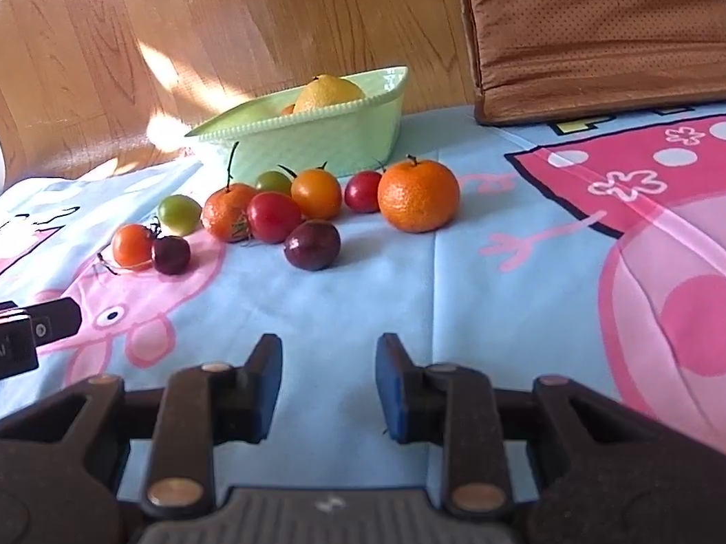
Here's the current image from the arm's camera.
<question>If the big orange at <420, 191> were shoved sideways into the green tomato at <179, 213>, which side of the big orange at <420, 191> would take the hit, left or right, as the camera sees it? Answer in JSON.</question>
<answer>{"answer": "left"}</answer>
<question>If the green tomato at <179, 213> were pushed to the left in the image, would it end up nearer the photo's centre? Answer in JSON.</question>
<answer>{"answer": "no"}</answer>
